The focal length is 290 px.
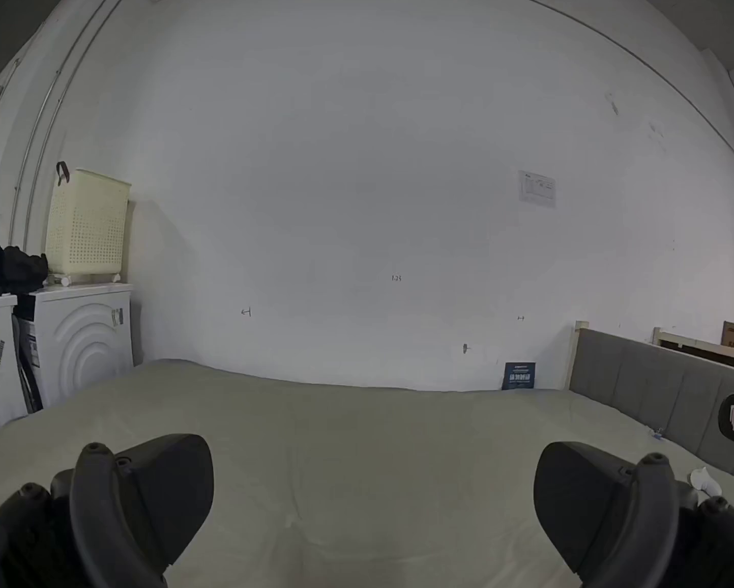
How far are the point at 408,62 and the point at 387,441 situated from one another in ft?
5.438

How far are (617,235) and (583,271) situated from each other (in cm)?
37.7

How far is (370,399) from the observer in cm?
103.8

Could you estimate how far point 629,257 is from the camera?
122.8 cm

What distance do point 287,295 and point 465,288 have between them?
0.776 m

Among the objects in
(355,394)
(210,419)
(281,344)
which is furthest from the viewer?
(281,344)

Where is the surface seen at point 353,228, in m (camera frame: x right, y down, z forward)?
(-0.059, -0.276, 1.203)

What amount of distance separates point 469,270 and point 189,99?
5.631ft

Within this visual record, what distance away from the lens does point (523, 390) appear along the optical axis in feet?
3.783

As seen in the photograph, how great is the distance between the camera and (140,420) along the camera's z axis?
1.963 ft

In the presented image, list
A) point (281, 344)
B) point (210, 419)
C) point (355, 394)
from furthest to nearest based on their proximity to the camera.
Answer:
point (281, 344), point (355, 394), point (210, 419)

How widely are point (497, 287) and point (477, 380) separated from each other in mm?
441

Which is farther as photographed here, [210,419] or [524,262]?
[524,262]

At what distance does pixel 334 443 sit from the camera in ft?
2.304

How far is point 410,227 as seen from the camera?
3.960 ft

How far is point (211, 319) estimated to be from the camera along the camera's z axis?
1211 millimetres

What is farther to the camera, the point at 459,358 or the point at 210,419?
the point at 459,358

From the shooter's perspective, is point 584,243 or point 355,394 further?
point 584,243

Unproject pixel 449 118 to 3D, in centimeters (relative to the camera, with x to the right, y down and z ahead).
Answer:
(38.4, -84.2, 118.2)

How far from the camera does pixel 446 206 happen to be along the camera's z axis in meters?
1.205

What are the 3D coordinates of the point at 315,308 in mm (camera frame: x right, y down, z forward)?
(-221, 60, 1216)

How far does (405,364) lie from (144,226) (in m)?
1.477

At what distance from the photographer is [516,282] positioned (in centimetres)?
122.6
